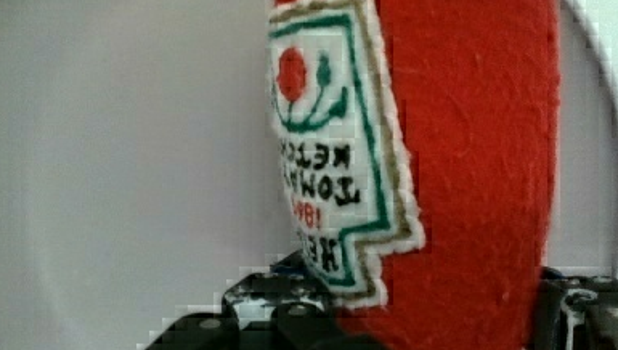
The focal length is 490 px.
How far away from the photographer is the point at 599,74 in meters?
0.189

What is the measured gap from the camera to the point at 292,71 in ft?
0.364

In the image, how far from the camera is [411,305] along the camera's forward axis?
0.117 m

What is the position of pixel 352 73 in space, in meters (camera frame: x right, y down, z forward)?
(0.009, -0.022, 0.105)

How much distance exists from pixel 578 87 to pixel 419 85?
11.5cm

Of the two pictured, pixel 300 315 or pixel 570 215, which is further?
pixel 570 215

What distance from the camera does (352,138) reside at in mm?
108

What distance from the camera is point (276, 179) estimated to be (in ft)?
0.606

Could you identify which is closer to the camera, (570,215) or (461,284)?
(461,284)

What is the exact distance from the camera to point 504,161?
0.108m

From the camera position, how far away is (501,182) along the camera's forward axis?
0.109 m

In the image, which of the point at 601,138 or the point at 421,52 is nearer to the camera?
the point at 421,52

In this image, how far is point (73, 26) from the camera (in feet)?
0.568

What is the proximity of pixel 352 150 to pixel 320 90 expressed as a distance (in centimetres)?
1.5

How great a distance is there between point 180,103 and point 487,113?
0.114 metres

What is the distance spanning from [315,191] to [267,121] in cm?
7.3

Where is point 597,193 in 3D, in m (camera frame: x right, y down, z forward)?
(0.109, 0.007, 0.189)

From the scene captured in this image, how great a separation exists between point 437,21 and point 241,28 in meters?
0.095

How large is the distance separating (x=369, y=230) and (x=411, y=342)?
0.030m

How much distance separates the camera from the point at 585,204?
189 mm

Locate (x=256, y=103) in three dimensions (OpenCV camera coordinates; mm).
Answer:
(-20, -26, 182)
